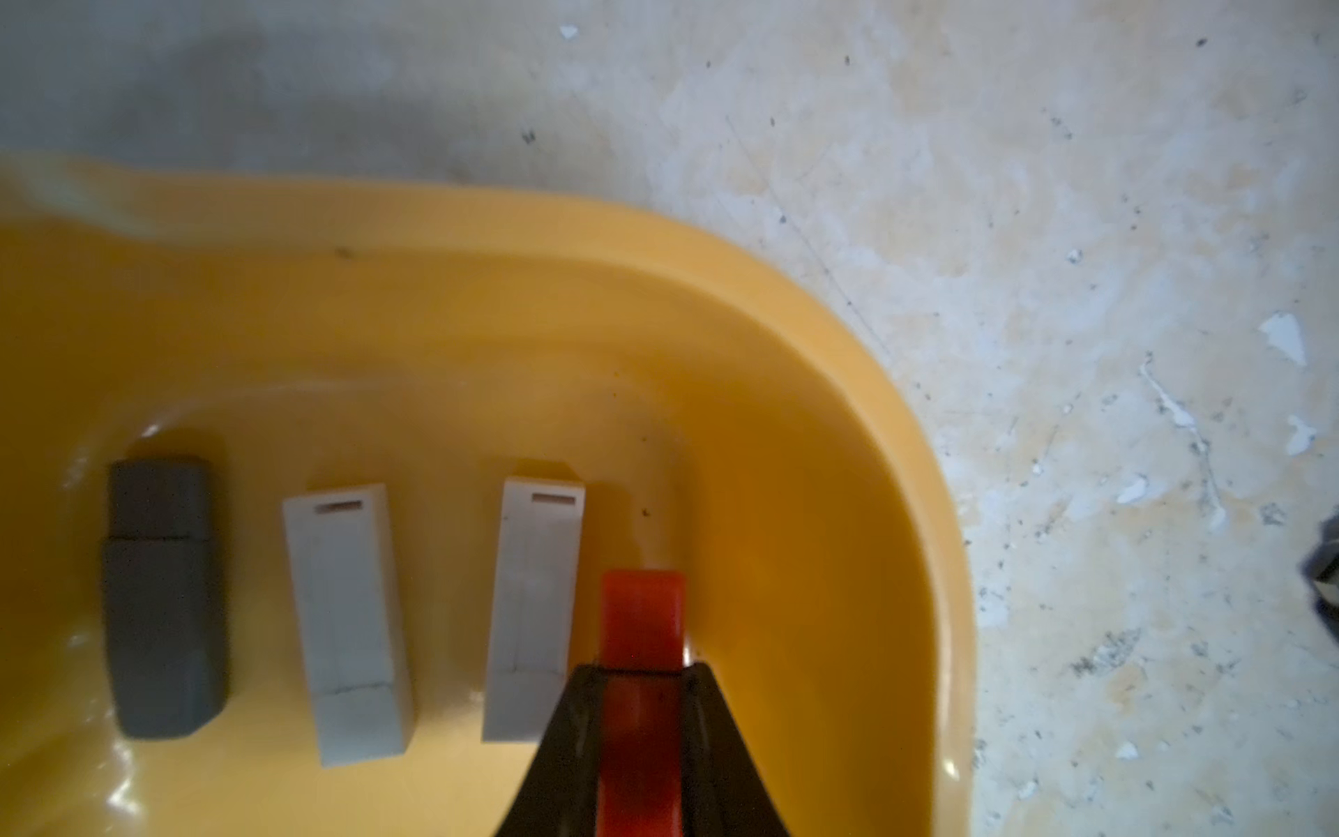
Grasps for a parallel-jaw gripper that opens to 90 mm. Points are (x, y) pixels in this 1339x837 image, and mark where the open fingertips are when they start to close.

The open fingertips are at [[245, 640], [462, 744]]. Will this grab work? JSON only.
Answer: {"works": false, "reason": "blocked"}

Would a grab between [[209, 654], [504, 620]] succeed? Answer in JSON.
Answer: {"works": false, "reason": "blocked"}

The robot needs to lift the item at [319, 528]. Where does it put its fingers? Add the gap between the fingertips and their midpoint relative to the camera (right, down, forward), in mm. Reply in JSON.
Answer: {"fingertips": [[337, 437], [372, 786]], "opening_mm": 76, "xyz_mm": [-67, 41, 106]}

